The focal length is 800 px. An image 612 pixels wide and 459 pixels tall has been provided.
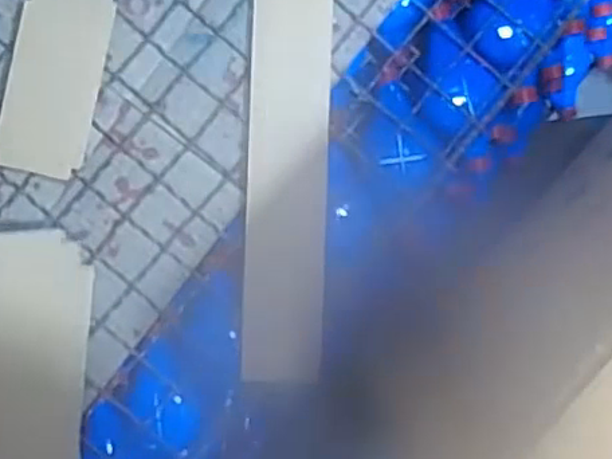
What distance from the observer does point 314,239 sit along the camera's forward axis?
731 millimetres

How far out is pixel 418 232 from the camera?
2.447 ft

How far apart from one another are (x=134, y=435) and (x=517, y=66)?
0.495 m

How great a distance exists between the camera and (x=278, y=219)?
0.723m

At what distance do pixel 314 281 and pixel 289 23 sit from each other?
234 mm

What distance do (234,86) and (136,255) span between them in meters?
0.178

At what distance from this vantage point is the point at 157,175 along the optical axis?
0.726 m

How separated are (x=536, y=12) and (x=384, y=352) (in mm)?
342

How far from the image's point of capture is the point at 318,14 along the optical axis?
0.702 meters

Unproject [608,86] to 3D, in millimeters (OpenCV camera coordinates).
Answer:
(436, -207, 1149)

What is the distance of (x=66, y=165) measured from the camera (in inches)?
27.92

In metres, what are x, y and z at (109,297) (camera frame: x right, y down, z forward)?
(-0.179, 0.061, 0.732)

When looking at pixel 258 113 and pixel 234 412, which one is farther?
pixel 234 412

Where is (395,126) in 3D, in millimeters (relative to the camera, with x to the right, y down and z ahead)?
(81, -94, 728)

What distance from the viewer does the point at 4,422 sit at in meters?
0.839

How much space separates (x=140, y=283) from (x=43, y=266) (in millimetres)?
155

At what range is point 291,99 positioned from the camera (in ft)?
2.330

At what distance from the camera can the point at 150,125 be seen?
2.367ft

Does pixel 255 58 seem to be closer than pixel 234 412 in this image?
Yes

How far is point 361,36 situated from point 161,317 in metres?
0.317
